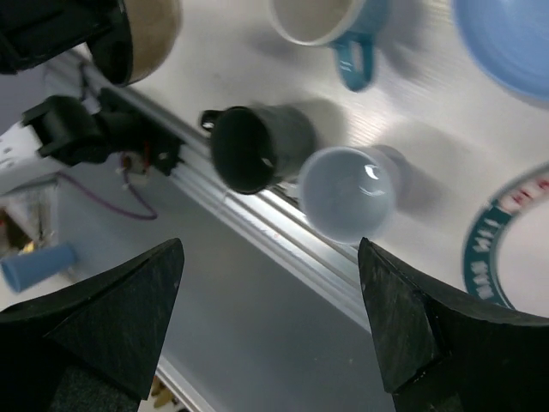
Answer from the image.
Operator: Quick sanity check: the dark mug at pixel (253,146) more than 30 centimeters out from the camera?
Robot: Yes.
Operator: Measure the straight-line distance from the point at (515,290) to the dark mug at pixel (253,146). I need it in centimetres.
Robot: Somewhere around 30.3 centimeters.
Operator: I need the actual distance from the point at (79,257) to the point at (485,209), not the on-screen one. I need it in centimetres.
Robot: About 87.8 centimeters.
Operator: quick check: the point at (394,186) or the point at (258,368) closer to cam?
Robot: The point at (394,186) is in front.
